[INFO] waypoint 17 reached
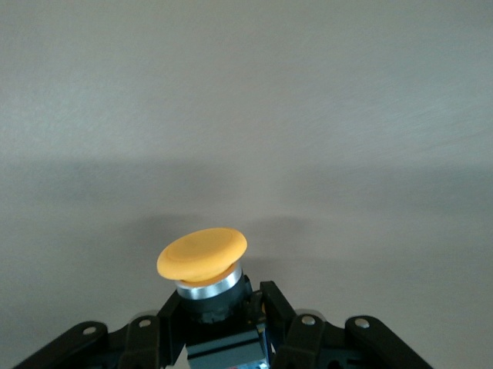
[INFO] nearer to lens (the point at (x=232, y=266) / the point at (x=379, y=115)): The point at (x=232, y=266).
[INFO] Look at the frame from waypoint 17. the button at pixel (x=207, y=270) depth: 12.5 centimeters.
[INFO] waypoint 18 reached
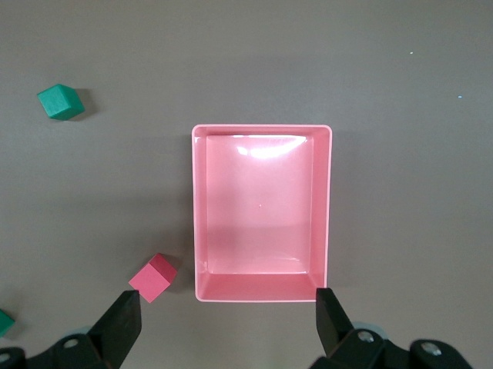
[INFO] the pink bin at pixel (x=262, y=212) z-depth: 62.1 centimeters.
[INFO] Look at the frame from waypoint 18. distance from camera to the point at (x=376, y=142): 60.1 centimeters.
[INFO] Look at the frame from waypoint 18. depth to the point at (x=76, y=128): 60.3 centimeters.
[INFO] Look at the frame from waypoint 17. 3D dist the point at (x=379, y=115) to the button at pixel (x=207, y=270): 14.9 centimeters.
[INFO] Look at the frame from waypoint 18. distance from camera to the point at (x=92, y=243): 63.4 centimeters.
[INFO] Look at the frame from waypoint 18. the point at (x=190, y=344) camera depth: 66.1 centimeters.
